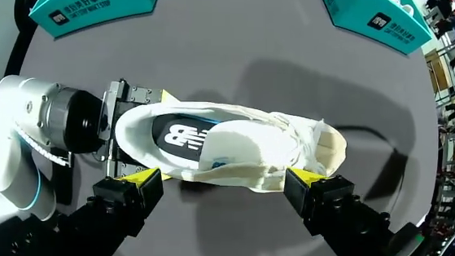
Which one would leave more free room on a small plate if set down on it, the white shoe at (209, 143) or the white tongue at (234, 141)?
the white tongue
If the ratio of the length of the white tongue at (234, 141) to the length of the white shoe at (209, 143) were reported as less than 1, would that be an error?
no
